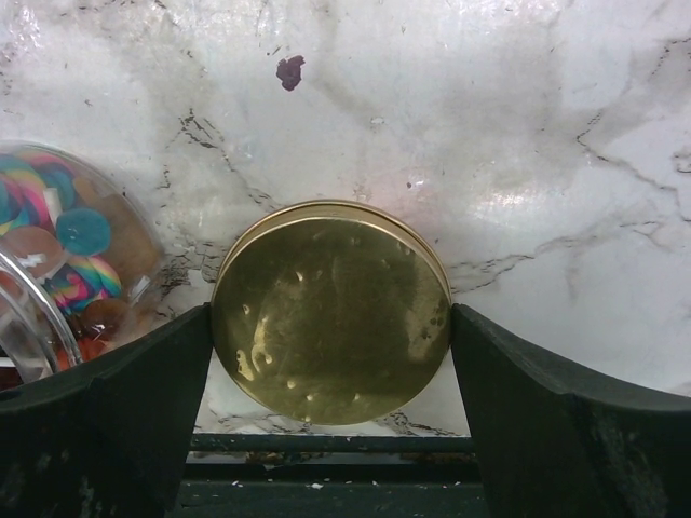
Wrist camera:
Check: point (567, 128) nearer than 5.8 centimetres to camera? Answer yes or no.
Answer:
No.
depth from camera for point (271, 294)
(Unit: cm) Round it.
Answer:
14 centimetres.
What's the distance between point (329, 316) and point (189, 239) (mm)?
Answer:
55 millimetres.
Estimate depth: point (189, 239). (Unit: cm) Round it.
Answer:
14 centimetres.
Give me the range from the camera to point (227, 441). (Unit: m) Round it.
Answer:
0.19 metres.
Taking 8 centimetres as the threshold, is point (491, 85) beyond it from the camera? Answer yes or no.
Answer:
Yes.
